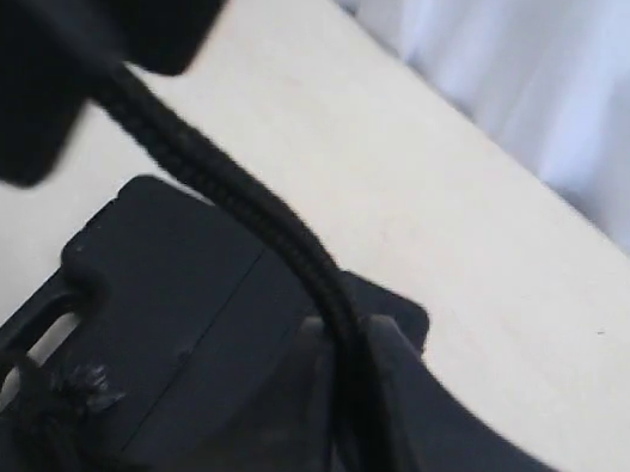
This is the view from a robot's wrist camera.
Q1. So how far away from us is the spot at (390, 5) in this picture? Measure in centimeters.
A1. 57.6 cm

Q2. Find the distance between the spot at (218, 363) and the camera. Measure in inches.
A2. 12.2 in

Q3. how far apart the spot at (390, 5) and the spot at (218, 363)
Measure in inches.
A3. 16.3 in

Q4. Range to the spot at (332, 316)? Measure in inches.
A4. 4.1 in

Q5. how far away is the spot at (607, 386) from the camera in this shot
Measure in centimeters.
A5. 41.2 cm

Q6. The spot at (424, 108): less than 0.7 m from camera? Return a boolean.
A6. True

